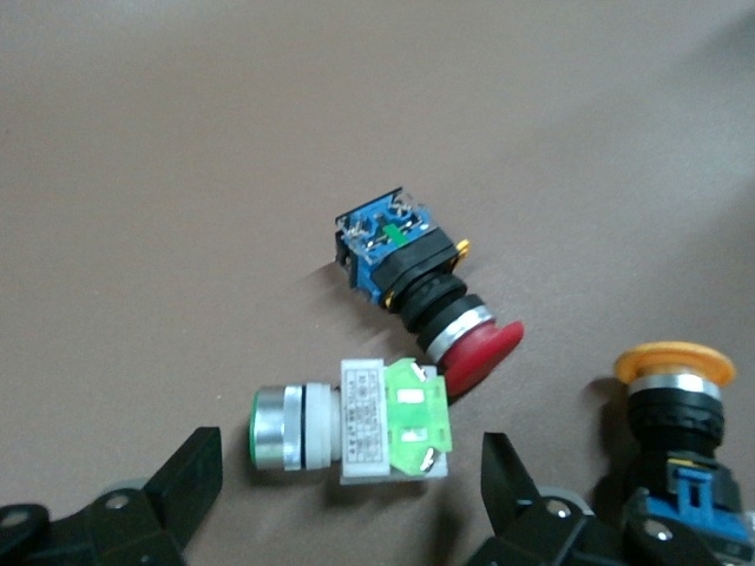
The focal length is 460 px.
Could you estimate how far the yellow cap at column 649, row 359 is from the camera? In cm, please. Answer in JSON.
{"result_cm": 16.5}

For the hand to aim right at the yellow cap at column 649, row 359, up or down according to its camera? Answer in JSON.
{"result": "up"}

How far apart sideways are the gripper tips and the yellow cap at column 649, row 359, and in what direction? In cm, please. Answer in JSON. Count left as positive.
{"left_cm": -10.8}

